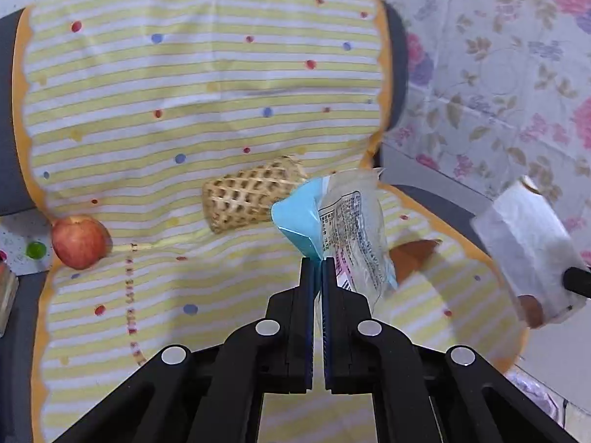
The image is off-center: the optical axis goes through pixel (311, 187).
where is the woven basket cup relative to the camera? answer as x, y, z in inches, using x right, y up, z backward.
-3.9, -0.4, -14.5

